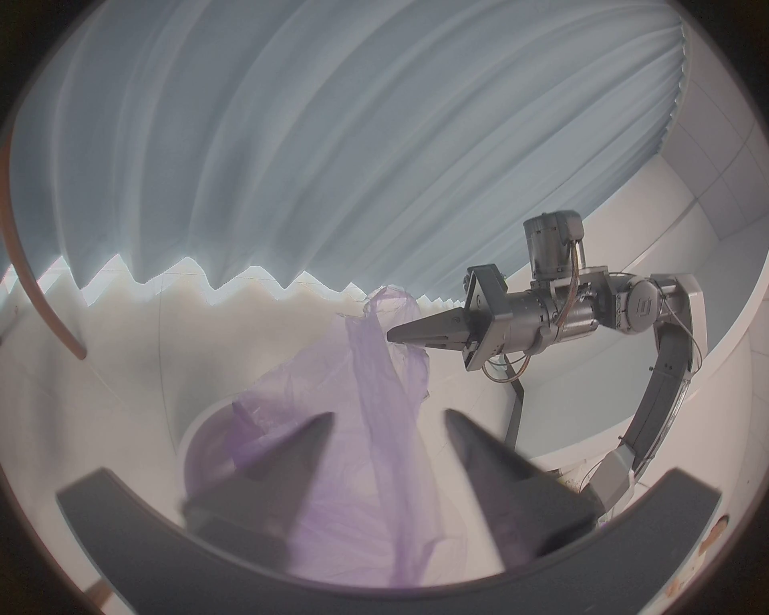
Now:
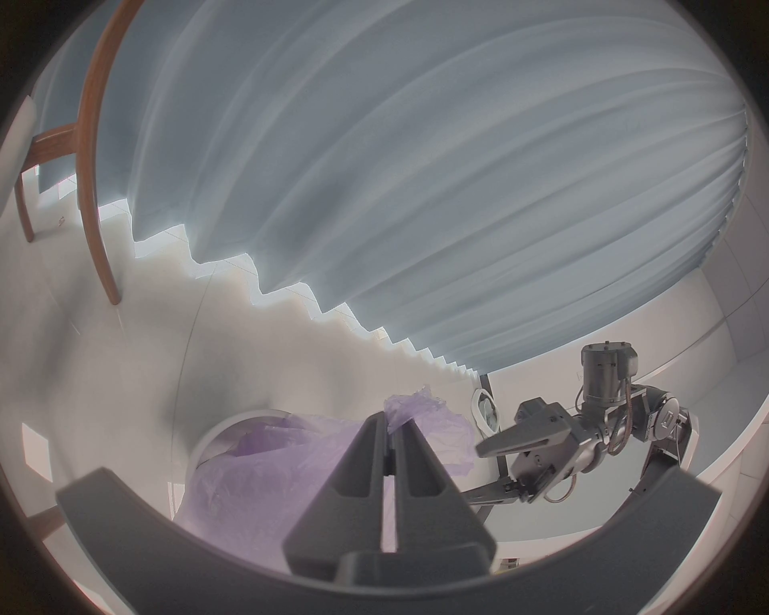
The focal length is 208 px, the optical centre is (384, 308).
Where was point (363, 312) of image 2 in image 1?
[327, 274]
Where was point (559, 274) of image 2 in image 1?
[513, 175]
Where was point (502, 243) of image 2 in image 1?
[440, 155]
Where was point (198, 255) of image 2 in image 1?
[139, 275]
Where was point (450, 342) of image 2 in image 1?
[426, 278]
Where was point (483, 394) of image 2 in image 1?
hidden
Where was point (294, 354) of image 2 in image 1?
[269, 338]
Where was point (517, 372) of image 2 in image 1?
hidden
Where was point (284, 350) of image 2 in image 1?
[257, 337]
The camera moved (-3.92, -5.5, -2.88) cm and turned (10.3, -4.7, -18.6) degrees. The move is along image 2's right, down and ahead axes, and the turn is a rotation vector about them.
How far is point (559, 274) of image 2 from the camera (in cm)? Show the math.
In image 1: (513, 175)
Lens distortion: too large to triangulate
Depth by eye ≈ 60.6 cm
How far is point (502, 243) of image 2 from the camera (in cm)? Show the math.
In image 1: (440, 155)
Lens distortion: too large to triangulate
Depth by eye ≈ 50.4 cm
